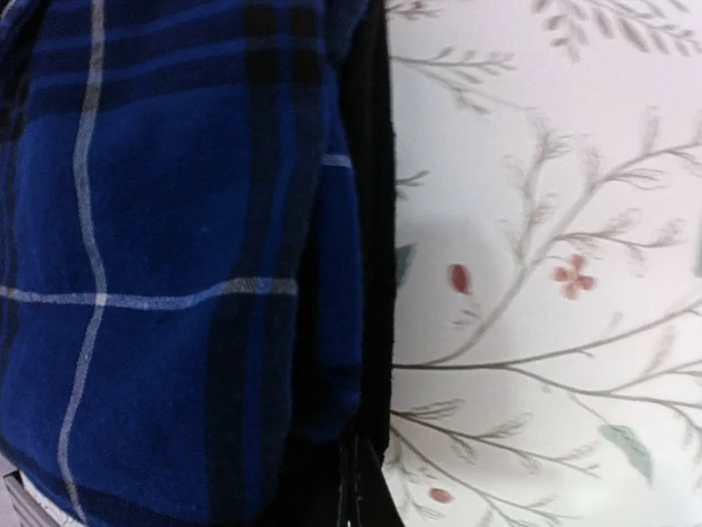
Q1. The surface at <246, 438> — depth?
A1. 6.1cm

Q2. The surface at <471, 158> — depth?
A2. 9.9cm

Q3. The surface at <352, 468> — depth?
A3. 7.9cm

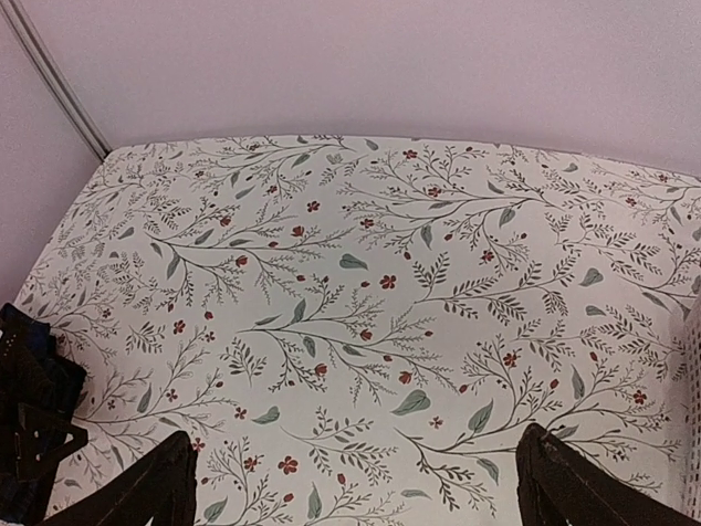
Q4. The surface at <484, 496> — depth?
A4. 25.1cm

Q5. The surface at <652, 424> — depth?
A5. 24.4cm

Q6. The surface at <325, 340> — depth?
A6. 35.4cm

